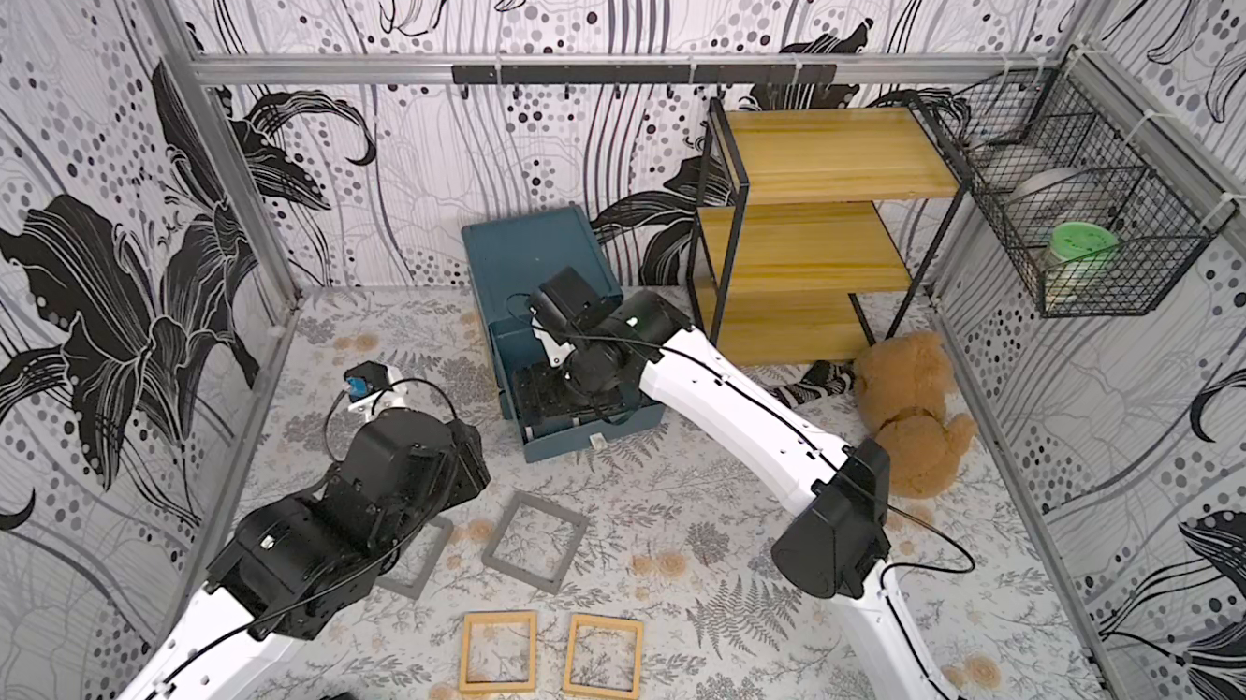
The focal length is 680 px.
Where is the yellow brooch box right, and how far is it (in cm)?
(605, 654), 84.0 cm
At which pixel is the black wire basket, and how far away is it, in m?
(1086, 192), 0.802 m
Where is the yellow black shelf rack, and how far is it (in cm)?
(815, 231), 108.2 cm
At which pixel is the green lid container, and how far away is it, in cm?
(1072, 239), 80.9 cm
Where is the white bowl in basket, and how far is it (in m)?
(1032, 184), 0.834 m
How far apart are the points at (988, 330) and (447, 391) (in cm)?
90.3
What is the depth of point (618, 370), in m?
0.62
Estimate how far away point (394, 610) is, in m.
0.88
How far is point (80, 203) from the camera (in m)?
0.75
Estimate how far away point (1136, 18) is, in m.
0.84
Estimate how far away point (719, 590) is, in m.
0.89
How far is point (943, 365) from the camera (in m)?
0.97
